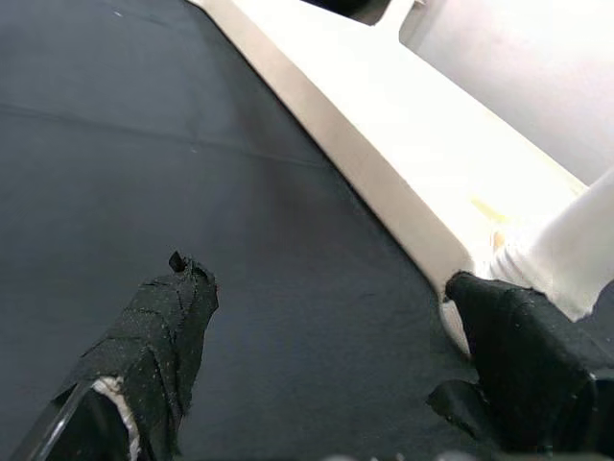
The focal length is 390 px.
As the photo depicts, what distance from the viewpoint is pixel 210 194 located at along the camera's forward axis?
20.2cm

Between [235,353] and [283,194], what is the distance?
0.109m

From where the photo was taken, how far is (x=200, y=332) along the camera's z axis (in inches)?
3.44

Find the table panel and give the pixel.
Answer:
(385, 144)

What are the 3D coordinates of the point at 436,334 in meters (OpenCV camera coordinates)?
(0.063, 0.052, 0.194)

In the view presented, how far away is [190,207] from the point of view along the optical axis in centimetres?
18.8

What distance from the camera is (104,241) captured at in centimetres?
15.4

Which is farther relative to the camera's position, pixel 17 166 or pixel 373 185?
pixel 373 185

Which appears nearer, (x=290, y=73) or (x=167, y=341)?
(x=167, y=341)

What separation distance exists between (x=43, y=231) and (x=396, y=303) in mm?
158

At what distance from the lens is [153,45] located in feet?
0.988

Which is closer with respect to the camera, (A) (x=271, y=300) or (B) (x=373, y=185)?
(A) (x=271, y=300)

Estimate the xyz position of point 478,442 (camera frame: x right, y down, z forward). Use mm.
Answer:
(32, 40, 74)

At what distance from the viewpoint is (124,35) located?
0.966ft

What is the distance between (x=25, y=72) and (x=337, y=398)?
0.751 feet

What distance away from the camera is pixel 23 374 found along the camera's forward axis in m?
0.110

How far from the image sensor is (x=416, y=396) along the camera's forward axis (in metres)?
0.161

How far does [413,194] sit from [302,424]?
157mm
